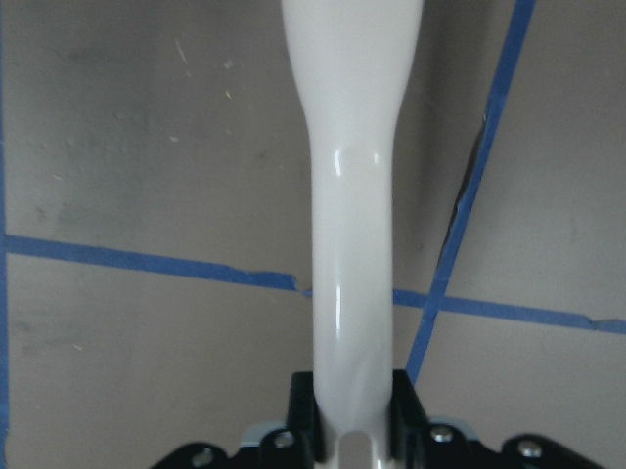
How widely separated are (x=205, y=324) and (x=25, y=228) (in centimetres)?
10.3

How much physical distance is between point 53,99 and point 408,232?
0.608 feet

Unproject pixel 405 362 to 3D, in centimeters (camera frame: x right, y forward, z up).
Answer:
(5.6, 28.0, -7.8)

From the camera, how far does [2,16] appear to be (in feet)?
0.630

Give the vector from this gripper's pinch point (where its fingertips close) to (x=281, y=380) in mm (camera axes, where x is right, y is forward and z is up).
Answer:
(-32, 114, -30)

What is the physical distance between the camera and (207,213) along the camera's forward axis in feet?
0.764

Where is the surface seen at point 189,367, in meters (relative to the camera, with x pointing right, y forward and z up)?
(-0.072, 0.263, -0.077)

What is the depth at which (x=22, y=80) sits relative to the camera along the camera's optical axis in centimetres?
20.1

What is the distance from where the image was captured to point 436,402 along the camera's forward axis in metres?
0.294

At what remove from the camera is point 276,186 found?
0.762 feet

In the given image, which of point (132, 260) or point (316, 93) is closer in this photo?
point (316, 93)

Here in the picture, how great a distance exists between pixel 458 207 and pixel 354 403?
0.497 feet

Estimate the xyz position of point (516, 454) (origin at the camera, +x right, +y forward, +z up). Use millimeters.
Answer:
(46, 103, -50)

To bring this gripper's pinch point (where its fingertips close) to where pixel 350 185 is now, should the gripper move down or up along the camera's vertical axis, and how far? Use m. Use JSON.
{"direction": "up", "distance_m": 0.071}

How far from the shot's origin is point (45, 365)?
251 mm

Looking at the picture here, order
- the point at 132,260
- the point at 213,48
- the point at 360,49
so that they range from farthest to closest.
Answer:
the point at 132,260 > the point at 213,48 > the point at 360,49

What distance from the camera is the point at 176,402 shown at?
270 mm

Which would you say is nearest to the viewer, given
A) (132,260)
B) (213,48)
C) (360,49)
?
(360,49)

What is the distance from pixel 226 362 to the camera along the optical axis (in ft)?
0.869

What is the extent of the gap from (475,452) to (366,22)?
109mm

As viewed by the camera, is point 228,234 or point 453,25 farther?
point 228,234

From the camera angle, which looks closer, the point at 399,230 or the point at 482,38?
the point at 482,38

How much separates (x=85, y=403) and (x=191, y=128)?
17.2cm

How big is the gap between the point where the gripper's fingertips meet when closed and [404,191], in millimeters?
119

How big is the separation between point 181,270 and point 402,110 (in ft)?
0.461

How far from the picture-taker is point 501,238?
0.257 metres

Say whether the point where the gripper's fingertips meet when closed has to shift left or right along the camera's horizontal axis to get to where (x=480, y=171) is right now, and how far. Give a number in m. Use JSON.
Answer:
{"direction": "right", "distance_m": 0.076}
